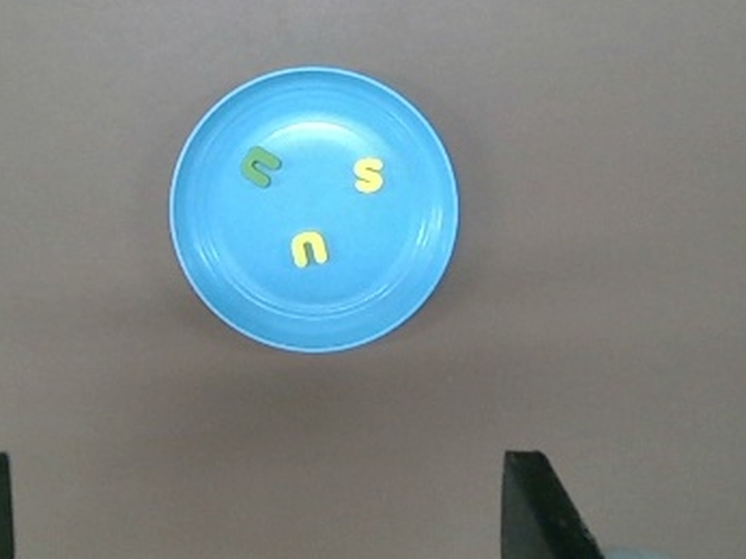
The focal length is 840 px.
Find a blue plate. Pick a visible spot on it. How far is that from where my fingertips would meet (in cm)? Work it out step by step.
Where the fingertips would meet: pixel (259, 470), depth ≈ 16.4 cm
Blue plate: pixel (312, 183), depth ≈ 58.7 cm
Ahead = object depth - fingertip depth = 58.7 - 16.4 = 42.3 cm
Right of the fingertips ≈ 1.1 cm
Down from the fingertips ≈ -4.3 cm
Distance = √(ahead² + right² + down²) = √(42.3² + 1.1² + (-4.3)²) = 42.5 cm
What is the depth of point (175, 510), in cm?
61.3
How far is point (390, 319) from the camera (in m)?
0.576
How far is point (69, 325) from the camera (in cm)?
60.4
